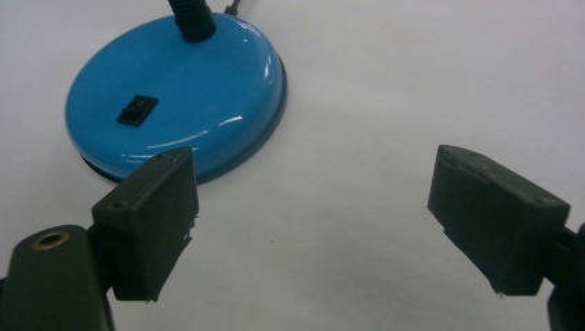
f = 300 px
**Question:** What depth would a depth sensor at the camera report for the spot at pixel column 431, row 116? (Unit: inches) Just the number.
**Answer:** 7.1

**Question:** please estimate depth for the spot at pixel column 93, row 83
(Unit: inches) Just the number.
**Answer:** 7.4

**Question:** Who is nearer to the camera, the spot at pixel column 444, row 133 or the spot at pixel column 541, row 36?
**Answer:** spot at pixel column 444, row 133

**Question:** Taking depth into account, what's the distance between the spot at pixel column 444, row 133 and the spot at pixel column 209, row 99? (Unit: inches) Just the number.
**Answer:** 5.4

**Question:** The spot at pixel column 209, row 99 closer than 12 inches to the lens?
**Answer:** Yes

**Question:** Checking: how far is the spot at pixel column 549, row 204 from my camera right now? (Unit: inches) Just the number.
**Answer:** 2.5

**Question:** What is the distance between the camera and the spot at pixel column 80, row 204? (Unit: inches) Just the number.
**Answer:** 6.7

